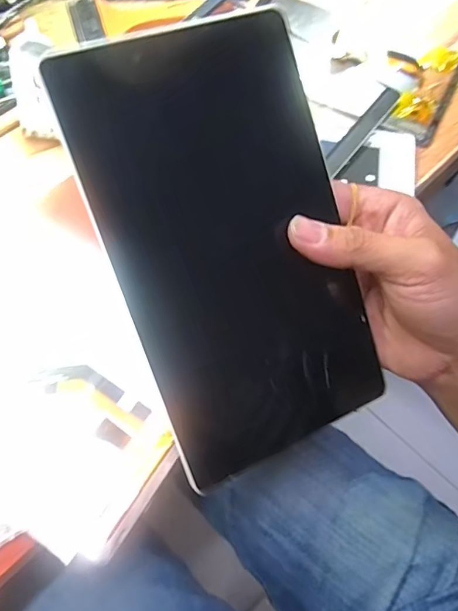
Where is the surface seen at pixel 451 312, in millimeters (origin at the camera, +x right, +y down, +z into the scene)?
(104, 3, 228)

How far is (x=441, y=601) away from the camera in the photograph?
0.378 m

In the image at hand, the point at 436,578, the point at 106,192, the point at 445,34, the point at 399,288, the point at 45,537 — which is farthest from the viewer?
the point at 445,34

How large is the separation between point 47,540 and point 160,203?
0.198 metres

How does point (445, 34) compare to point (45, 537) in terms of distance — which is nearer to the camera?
point (45, 537)

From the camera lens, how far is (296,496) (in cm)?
40.7

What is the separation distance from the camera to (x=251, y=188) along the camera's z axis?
23.0 cm

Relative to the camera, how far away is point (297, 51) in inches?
17.29

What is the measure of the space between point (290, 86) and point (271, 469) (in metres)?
0.313

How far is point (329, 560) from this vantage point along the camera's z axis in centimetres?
39.6

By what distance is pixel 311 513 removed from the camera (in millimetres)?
402

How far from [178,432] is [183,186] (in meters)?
0.116

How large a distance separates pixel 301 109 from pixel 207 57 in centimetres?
5.3

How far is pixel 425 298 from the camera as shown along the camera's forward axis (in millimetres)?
226

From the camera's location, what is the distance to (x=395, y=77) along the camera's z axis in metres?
0.419

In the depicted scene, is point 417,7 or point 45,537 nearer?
point 45,537

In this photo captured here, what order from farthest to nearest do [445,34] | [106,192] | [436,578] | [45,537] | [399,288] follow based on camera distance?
[445,34] > [436,578] > [45,537] > [399,288] > [106,192]

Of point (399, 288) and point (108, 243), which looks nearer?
point (108, 243)

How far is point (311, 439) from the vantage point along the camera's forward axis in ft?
1.429

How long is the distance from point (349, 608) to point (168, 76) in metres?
0.418

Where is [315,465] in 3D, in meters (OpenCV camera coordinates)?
(0.076, 0.142, 0.417)

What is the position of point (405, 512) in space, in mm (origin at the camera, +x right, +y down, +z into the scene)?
(150, 177, 407)

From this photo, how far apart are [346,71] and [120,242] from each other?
330 millimetres
